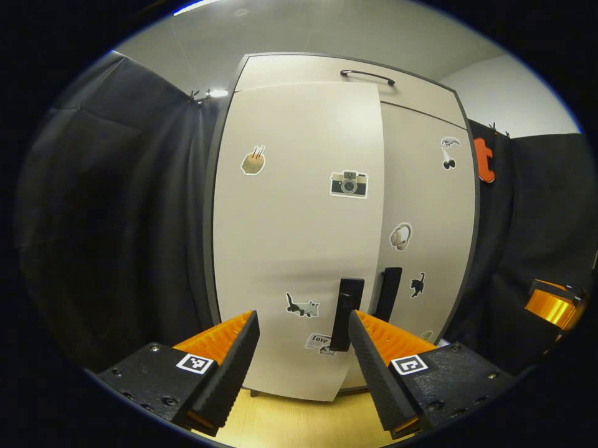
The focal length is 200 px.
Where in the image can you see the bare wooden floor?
(294, 423)

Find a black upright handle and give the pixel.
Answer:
(347, 311)

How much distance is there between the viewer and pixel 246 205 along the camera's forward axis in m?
0.224

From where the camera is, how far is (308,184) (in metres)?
0.210

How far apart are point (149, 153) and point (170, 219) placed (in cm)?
28.1

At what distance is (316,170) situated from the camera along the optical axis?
0.208 m

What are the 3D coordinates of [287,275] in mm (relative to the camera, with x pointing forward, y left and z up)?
(219, 13, -66)

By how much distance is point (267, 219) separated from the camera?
0.220 m

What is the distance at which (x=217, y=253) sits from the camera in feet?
0.766

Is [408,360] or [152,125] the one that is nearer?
[408,360]

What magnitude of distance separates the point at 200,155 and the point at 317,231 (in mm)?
734

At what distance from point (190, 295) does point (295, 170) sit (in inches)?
28.42

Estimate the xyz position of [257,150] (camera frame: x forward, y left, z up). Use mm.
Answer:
(219, 50, 99)

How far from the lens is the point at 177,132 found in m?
0.552

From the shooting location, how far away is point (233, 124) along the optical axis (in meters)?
0.223

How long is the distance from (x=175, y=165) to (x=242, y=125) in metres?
0.509

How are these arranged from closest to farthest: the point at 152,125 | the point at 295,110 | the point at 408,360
the point at 408,360, the point at 295,110, the point at 152,125

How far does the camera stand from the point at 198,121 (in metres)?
0.656

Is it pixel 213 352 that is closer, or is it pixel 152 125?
pixel 213 352
